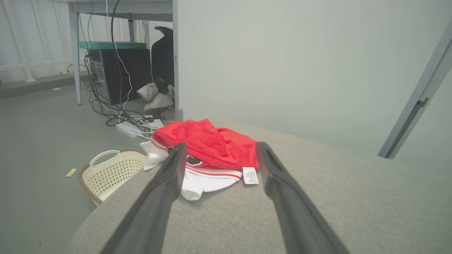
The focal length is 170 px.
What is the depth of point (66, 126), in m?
1.166
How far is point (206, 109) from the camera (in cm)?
92.6
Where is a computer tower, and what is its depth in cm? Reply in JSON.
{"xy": [135, 58], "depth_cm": 159.1}
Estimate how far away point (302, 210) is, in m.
0.062
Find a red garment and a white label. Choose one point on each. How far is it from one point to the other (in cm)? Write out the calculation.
Red garment: at (223, 148), depth ~ 30.8 cm
White label: at (250, 175), depth ~ 30.2 cm
Difference across the image ~ 6.6 cm
Depth difference = 30.8 - 30.2 = 0.6 cm
Straight-line distance = sqrt(difference across the image**2 + depth difference**2) = sqrt(6.6**2 + 0.6**2) = 6.6 cm
